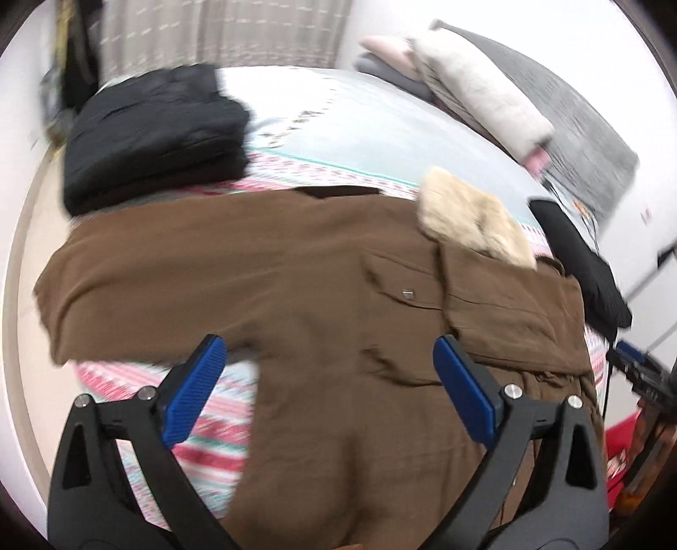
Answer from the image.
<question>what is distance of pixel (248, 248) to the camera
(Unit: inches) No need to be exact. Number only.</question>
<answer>9</answer>
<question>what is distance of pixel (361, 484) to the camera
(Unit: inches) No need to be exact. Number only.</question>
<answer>6</answer>
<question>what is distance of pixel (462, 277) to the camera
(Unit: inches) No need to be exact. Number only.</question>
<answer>11</answer>
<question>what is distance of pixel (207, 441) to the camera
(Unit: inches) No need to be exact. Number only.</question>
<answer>6</answer>
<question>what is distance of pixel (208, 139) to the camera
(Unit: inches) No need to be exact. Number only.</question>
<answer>10</answer>
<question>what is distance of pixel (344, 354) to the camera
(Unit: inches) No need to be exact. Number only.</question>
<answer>8</answer>
